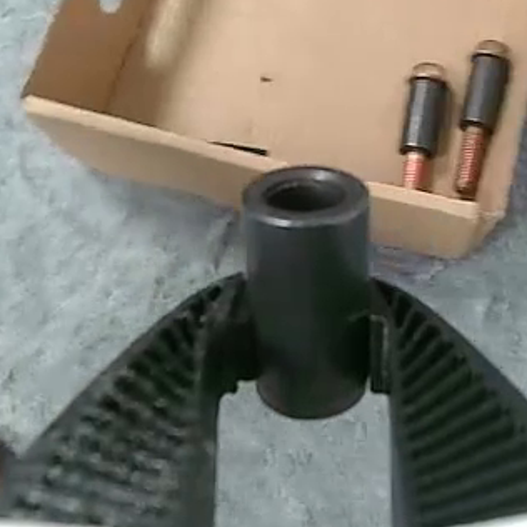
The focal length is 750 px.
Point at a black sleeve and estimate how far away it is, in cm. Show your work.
Position in the image: (309, 284)
Opposite edges: (303, 167), (312, 417)
Span in pixels = √((312 - 303)² + (417 - 167)²) = 250 px
Actual span ≈ 4.4 cm
Distance from the camera = focal length × actual span / span in pixels = 750 × 4.4 / 250 = 13.2 cm
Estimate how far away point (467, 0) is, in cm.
38.5
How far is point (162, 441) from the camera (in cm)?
9.5
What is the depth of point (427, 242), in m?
0.323
